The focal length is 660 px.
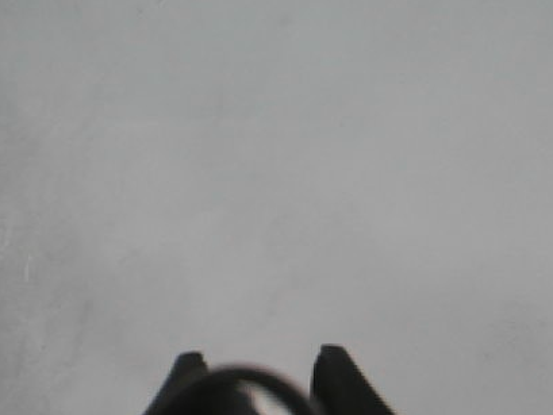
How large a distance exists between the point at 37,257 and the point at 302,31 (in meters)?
0.15

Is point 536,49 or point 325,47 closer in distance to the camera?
point 536,49

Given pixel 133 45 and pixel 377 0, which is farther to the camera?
pixel 133 45

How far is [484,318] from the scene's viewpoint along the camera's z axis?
0.22m

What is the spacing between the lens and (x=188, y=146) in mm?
282

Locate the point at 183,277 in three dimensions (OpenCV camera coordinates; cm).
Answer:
(-3.6, 2.7, 25.5)

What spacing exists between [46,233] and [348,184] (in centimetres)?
12.9

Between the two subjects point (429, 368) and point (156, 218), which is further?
point (156, 218)

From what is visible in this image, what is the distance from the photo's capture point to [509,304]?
220 mm

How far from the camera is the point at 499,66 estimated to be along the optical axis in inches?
10.18

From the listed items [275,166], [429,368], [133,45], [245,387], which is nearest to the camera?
[245,387]

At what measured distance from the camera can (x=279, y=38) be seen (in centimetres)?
29.4

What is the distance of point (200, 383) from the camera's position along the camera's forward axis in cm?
9.8

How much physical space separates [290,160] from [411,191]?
1.99 inches

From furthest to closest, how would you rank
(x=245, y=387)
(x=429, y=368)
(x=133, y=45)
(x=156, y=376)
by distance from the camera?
1. (x=133, y=45)
2. (x=156, y=376)
3. (x=429, y=368)
4. (x=245, y=387)

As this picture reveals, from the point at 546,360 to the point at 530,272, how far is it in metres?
0.03

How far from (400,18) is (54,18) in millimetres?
178

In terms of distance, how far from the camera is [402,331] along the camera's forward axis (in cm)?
22.5

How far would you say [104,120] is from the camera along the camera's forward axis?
301mm

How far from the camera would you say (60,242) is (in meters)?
0.28

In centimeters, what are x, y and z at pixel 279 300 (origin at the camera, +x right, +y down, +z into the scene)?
(0.1, 3.4, 24.1)

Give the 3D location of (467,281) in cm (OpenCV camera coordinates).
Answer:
(6.5, 2.5, 22.7)

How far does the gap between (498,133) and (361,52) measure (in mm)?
67
